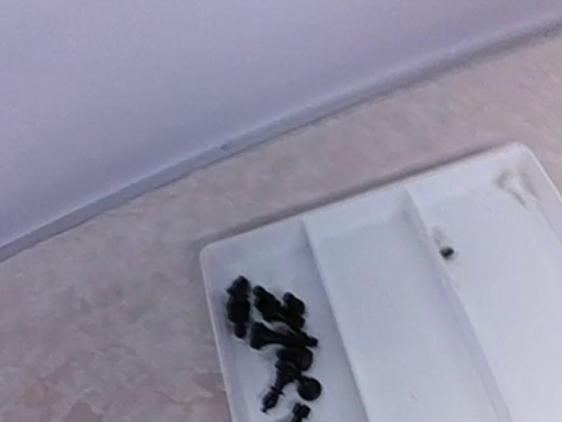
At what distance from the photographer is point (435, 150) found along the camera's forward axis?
1.464ft

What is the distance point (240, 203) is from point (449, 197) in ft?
0.575

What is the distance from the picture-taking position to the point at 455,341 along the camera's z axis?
0.343m

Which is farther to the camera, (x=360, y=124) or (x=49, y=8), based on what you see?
(x=360, y=124)

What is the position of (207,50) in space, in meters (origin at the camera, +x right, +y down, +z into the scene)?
(-0.065, -0.140, 0.452)

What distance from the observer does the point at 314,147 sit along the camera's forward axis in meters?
0.480

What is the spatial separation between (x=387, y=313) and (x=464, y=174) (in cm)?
12.6

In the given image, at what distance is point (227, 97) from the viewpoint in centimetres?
49.8

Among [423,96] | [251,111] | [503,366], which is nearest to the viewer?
[503,366]

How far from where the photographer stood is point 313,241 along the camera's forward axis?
16.27 inches

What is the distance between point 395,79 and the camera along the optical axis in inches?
20.97

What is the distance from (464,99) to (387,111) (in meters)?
0.075

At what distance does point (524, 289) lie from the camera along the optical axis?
35.1cm

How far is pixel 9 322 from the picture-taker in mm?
443

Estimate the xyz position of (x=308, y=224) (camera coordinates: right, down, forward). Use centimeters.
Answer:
(2.1, 1.0, 40.3)

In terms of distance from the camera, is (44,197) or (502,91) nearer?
(502,91)

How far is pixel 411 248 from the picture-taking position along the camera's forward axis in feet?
1.292

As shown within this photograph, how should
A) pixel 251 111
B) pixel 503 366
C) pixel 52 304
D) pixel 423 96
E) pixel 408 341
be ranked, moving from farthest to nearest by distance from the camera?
pixel 251 111
pixel 423 96
pixel 52 304
pixel 408 341
pixel 503 366

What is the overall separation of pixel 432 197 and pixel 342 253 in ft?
0.277

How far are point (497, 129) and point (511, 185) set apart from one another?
72mm

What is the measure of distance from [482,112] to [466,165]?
0.096 meters

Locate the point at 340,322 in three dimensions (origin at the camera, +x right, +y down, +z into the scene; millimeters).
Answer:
(42, 79, 372)

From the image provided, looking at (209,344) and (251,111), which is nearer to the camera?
(209,344)
